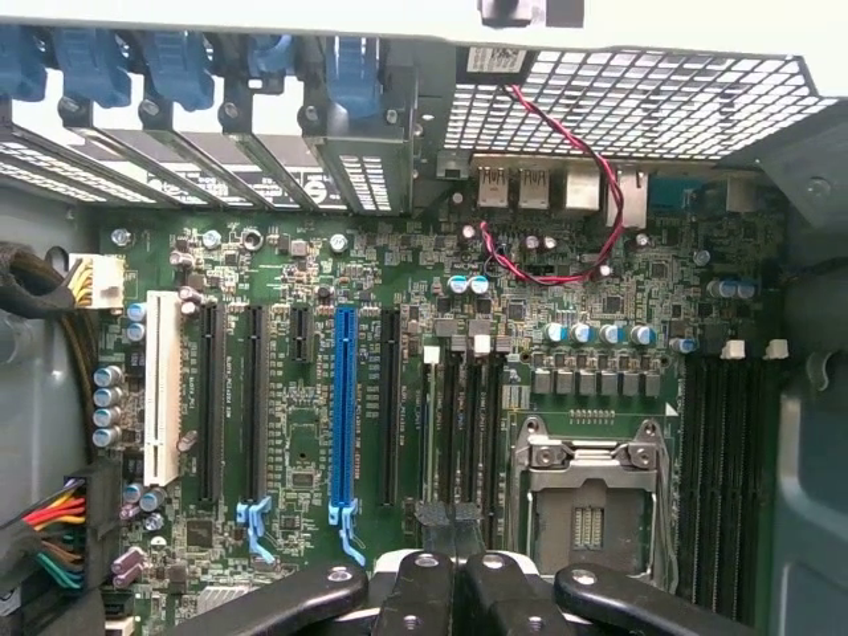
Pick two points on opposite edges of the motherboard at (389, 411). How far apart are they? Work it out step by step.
Actual size: about 26.9 cm
Edge pixels: (115, 422), (684, 400)
Size in the image = sqrt((684 - 115)^2 + (422 - 400)^2) = 569 px
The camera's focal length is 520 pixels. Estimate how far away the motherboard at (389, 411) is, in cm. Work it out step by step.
Distance from the camera = focal length * actual size / size in the image = 520 * 26.9 / 569 = 24.6 cm
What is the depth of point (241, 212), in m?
0.242
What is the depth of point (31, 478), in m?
0.211
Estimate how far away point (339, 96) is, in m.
0.122
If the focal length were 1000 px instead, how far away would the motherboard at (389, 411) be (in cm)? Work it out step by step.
Distance from the camera = focal length * actual size / size in the image = 1000 * 26.9 / 569 = 47.3 cm
